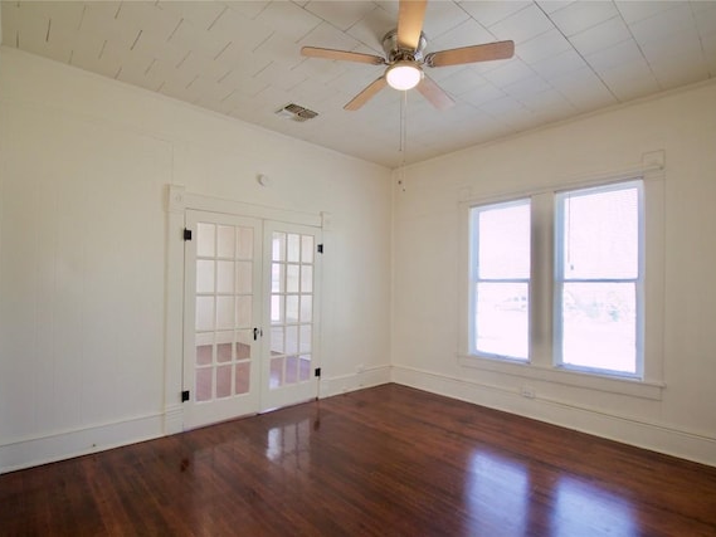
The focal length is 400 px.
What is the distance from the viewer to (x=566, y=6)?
7.97ft

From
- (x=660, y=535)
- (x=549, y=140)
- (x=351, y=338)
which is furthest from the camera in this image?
(x=351, y=338)

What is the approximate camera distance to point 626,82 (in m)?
3.31

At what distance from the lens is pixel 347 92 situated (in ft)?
11.6

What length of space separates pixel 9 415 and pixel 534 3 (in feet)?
15.1

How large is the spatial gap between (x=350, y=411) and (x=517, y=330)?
6.89 feet

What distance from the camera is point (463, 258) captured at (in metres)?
4.95

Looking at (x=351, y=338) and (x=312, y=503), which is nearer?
(x=312, y=503)

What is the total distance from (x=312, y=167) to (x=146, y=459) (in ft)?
11.4

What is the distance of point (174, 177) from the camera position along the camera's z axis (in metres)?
3.81

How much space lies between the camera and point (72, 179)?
10.8 ft

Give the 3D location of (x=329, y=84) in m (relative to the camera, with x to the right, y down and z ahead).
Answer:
(-0.25, -1.57, 3.41)

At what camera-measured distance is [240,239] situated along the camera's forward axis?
4.29 meters

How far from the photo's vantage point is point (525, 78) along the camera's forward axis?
3.27 m

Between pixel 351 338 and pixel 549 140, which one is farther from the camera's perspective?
pixel 351 338

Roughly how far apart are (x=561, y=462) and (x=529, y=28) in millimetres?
3288

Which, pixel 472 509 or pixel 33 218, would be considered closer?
pixel 472 509

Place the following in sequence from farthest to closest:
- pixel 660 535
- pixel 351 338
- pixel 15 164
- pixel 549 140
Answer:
pixel 351 338, pixel 549 140, pixel 15 164, pixel 660 535

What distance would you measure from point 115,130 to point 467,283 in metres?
3.99

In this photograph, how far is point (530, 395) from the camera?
14.0ft

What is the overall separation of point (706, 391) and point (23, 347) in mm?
5431

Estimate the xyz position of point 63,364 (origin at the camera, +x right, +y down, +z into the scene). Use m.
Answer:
(-2.36, 0.77, 3.23)

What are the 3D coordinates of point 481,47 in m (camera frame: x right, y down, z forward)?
(0.71, -1.26, 2.25)
